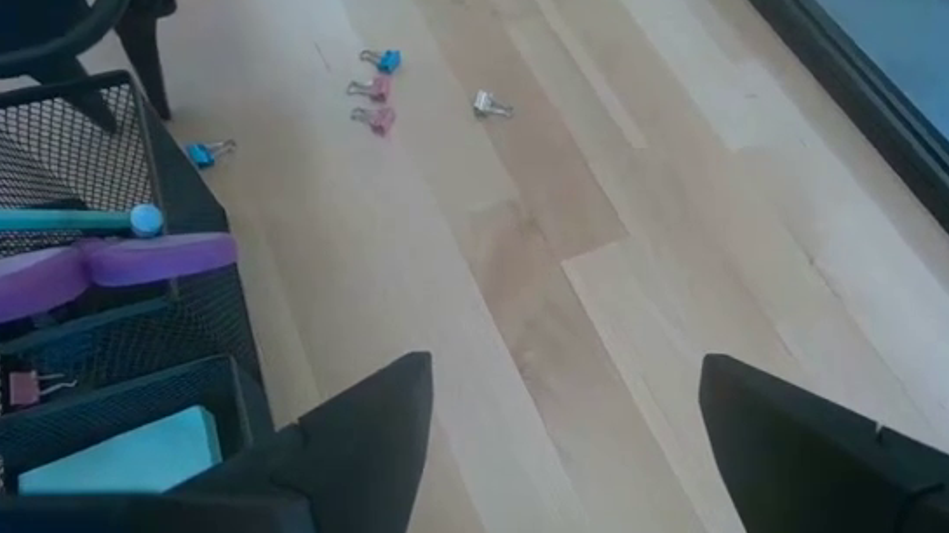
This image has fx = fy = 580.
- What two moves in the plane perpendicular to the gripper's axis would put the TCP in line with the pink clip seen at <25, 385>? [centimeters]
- The gripper should go 23.1 centimeters left and 7.0 centimeters down.
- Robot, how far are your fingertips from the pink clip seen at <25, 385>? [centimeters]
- It's 27.0 centimeters.
